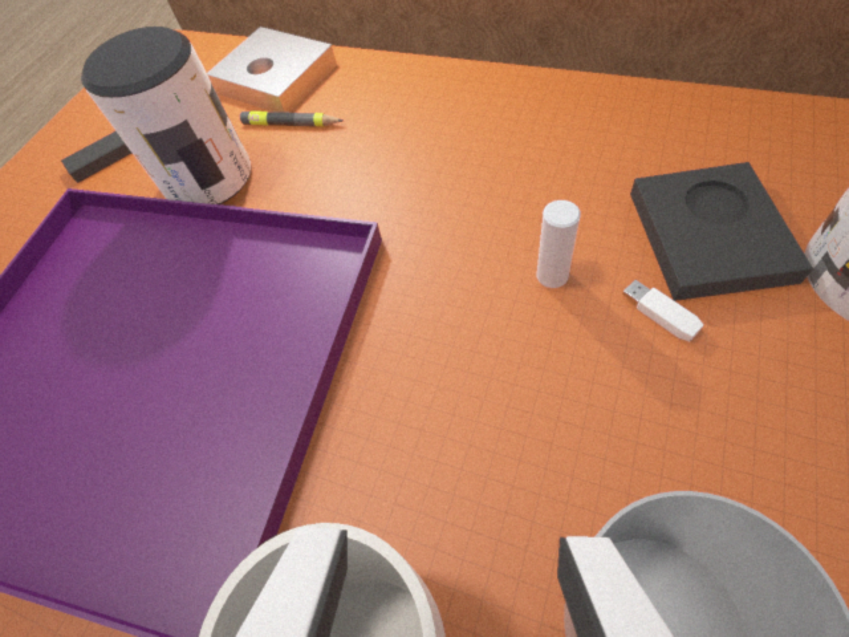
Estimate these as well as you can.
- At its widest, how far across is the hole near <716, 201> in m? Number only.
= 0.039
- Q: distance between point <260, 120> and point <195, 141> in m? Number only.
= 0.103
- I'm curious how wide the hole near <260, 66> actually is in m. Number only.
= 0.026
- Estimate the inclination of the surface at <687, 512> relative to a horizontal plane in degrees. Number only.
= 89
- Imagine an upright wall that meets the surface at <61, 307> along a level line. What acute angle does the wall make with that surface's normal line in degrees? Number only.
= 0
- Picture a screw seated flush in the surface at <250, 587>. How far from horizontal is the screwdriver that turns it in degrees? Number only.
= 0
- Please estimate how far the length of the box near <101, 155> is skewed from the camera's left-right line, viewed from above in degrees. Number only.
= 39
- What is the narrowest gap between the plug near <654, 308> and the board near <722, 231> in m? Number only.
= 0.006
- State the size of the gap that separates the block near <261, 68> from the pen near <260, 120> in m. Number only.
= 0.005
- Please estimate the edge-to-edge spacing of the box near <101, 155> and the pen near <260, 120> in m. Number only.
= 0.097
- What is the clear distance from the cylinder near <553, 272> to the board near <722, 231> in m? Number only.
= 0.058
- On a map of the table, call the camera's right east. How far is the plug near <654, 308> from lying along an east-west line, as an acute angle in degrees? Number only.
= 49
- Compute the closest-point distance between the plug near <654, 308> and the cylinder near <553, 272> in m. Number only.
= 0.035
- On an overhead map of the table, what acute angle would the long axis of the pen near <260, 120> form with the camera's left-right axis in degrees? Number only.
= 11
